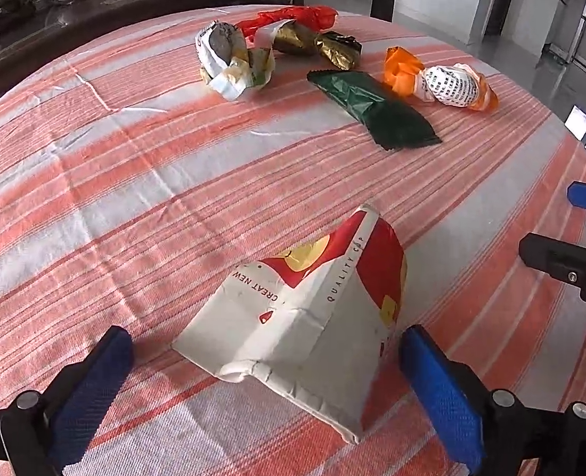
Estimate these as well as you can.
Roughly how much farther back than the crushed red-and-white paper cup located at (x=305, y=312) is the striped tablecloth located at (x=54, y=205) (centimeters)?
5.1 cm
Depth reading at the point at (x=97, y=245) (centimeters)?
12.9 cm
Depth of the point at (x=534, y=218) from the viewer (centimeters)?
16.5 cm
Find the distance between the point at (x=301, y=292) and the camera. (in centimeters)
9.8 cm
